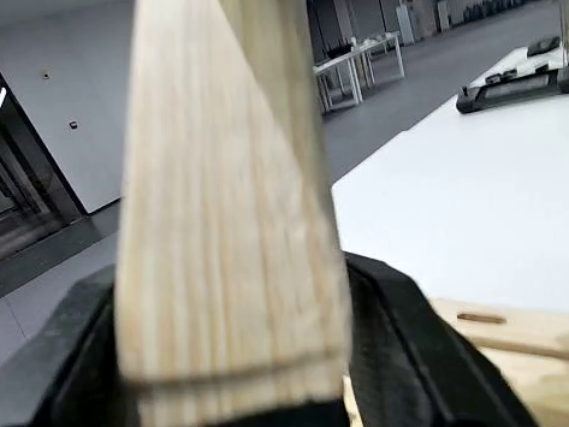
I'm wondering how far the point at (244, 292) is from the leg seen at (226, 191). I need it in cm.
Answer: 1.9 centimeters
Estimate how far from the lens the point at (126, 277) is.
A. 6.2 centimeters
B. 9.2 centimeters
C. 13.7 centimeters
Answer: A
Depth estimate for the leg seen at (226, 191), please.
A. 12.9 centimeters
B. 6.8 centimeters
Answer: B
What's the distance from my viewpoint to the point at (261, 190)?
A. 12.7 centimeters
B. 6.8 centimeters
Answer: B
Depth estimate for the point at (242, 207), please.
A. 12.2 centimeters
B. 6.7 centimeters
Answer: B
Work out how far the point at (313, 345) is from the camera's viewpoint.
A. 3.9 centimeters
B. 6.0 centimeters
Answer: B
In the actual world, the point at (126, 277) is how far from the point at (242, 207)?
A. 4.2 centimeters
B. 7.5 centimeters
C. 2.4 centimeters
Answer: C
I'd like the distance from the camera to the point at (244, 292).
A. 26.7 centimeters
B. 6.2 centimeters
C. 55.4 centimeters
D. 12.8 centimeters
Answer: B
